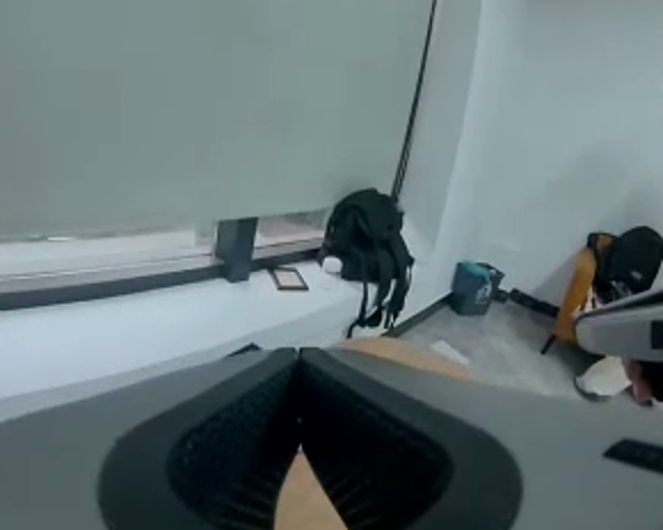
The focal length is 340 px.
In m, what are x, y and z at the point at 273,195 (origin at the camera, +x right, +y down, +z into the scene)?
(-0.178, -0.210, 1.023)

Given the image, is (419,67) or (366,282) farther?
(419,67)

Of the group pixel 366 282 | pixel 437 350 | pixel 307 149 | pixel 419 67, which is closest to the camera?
pixel 307 149

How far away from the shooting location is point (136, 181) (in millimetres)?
678

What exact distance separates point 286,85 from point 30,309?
0.901 metres

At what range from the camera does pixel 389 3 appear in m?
1.066

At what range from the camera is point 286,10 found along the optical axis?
2.501 ft

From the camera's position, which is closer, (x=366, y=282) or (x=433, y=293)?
(x=366, y=282)

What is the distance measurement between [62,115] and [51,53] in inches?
4.81

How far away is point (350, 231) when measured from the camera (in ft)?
4.132

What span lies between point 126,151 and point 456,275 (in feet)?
6.208

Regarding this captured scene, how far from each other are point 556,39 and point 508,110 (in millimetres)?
628

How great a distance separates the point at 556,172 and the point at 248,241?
2026 mm

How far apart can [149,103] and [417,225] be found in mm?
1309

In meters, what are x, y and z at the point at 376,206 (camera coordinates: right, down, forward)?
(0.173, -0.219, 1.307)

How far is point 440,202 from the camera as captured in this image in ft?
5.078

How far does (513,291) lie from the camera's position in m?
2.339

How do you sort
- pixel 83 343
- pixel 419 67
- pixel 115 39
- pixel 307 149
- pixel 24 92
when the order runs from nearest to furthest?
pixel 24 92
pixel 115 39
pixel 83 343
pixel 307 149
pixel 419 67

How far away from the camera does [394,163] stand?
5.013ft

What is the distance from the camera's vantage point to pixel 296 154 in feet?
3.365

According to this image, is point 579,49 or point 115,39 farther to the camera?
point 579,49

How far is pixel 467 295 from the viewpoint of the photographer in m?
2.029

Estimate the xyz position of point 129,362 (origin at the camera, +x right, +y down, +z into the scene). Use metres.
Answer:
(-0.406, 0.217, 0.649)
